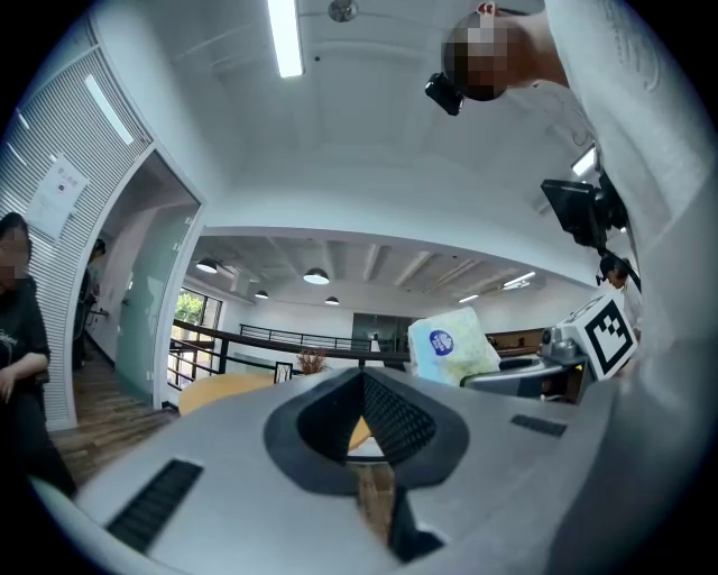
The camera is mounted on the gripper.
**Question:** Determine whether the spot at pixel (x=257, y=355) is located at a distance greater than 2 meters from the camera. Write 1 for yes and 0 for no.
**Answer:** 1

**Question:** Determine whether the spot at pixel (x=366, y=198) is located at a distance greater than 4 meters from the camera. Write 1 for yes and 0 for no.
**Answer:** 0

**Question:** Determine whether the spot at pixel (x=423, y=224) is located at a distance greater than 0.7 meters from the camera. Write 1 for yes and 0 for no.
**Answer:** 1

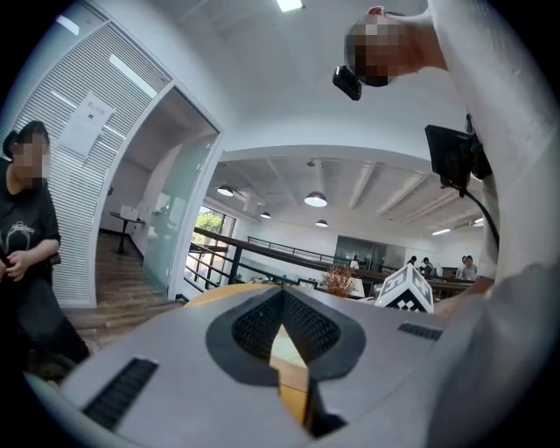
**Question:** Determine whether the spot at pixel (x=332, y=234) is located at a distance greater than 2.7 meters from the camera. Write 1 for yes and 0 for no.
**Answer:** 1

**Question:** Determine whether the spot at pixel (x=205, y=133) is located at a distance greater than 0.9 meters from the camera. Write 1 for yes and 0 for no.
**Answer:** 1

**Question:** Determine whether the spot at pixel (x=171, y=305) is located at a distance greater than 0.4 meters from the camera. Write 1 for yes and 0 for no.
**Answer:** 1

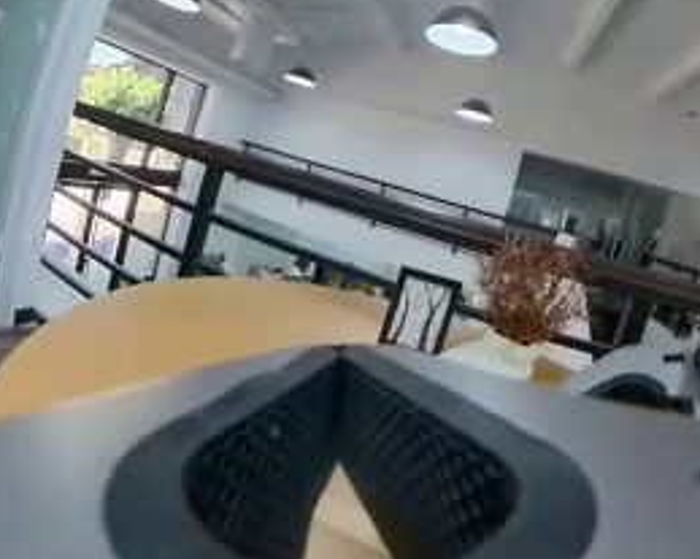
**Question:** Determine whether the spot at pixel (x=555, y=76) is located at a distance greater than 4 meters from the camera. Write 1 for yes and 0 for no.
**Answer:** 1

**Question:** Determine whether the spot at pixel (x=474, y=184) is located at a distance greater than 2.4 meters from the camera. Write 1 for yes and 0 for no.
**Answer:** 1

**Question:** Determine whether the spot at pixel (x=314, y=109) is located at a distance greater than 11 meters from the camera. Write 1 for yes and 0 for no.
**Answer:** 0

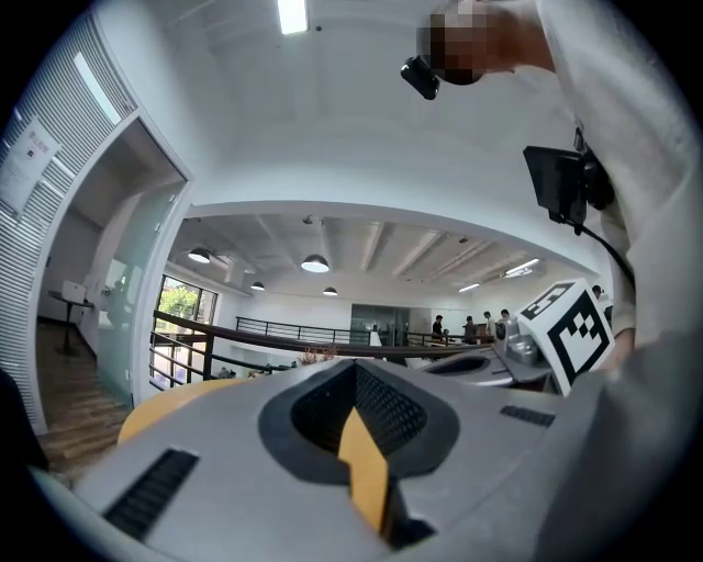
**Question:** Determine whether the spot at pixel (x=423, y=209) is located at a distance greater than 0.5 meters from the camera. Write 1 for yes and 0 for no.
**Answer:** 1

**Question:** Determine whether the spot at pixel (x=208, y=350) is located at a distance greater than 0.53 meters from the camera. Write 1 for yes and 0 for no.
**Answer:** 1

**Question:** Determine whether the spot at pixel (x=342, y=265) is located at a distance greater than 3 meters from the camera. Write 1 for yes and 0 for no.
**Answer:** 1

